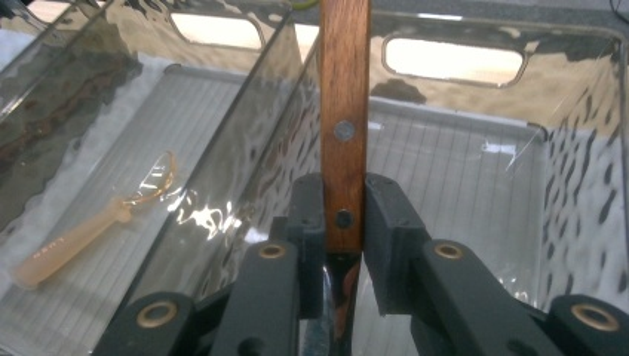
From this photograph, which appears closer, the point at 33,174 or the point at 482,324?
the point at 482,324

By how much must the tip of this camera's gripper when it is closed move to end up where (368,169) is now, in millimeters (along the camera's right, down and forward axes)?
(31, -12, 121)

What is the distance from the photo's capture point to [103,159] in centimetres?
27.2

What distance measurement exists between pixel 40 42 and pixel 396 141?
279mm

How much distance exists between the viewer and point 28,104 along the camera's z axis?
217mm

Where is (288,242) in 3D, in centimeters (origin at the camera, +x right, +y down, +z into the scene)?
(-0.6, 1.4, 7.1)

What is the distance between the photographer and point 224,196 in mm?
186

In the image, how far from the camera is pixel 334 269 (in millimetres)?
89

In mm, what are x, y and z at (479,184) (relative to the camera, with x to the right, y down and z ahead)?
(111, 4, 215)

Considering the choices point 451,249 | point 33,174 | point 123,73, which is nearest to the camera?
point 451,249

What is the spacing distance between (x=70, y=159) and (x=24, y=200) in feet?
0.14

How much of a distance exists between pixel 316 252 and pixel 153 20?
0.29 metres

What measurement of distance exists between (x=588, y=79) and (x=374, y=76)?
0.415ft

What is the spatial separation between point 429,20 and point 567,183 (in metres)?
0.12

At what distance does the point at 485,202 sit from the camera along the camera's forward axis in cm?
20.8

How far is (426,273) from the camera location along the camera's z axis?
65mm

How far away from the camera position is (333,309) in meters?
0.09

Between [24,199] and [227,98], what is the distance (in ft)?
0.54

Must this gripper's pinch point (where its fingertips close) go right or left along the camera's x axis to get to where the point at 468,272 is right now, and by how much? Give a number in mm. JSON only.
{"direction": "right", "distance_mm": 21}

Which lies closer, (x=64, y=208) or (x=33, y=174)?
(x=33, y=174)

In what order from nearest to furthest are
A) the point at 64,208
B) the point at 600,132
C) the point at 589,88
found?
the point at 600,132 < the point at 589,88 < the point at 64,208

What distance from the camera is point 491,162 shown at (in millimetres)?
221

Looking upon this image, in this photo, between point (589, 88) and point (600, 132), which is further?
point (589, 88)

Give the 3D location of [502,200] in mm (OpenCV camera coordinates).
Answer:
(121, 15, 207)

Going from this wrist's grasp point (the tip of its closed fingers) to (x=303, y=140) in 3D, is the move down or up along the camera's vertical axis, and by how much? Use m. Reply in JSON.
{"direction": "up", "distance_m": 0.030}

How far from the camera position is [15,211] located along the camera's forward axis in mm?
224

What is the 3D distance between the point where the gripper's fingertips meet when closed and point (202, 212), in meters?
0.09
